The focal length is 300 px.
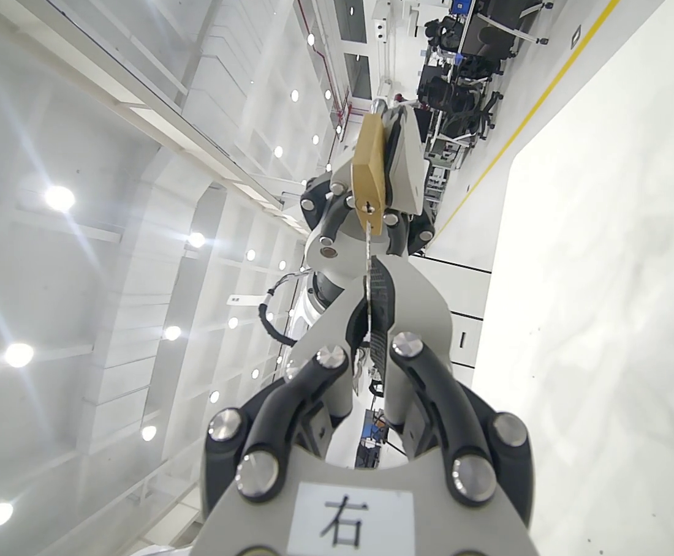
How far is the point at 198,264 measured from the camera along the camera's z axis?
4153mm

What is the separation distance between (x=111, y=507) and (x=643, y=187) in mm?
5264

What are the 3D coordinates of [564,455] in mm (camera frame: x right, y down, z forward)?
(237, 185, 276)

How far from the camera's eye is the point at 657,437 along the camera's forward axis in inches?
7.00

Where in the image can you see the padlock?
[370, 175]

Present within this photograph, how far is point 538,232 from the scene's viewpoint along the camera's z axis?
1.385 ft

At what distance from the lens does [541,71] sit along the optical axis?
222.7 centimetres

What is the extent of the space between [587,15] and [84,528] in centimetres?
651.7

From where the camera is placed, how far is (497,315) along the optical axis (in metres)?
0.53

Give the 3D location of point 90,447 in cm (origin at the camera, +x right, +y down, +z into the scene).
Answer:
(-266.3, 183.7, 308.4)

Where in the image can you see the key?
(367, 243)

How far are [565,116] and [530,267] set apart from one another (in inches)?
8.99

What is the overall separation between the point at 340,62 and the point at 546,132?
6622 millimetres

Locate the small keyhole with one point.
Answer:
(366, 204)

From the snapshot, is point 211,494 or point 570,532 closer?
point 211,494

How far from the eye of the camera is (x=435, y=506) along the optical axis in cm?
5.8

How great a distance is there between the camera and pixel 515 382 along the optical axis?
41.5cm

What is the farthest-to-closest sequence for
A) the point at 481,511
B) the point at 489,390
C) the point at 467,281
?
the point at 467,281
the point at 489,390
the point at 481,511

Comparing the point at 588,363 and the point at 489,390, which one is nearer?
the point at 588,363

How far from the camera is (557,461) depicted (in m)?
0.28
